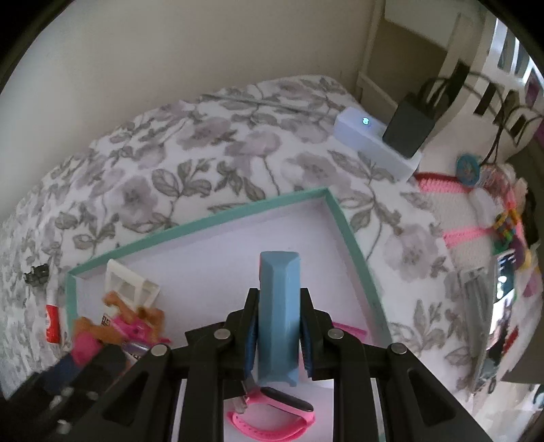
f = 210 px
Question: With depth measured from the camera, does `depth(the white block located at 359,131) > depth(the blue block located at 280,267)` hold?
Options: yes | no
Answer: yes

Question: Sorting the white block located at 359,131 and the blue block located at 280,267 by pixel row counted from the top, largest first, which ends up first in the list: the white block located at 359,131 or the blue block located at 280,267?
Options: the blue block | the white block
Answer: the blue block

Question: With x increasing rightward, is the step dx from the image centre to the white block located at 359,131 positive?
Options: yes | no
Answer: yes

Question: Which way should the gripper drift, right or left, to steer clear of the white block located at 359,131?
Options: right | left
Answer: left

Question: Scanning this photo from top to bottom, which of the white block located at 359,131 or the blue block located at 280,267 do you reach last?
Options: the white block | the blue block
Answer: the blue block

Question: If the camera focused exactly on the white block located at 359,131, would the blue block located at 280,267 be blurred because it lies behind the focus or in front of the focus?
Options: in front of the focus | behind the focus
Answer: in front of the focus

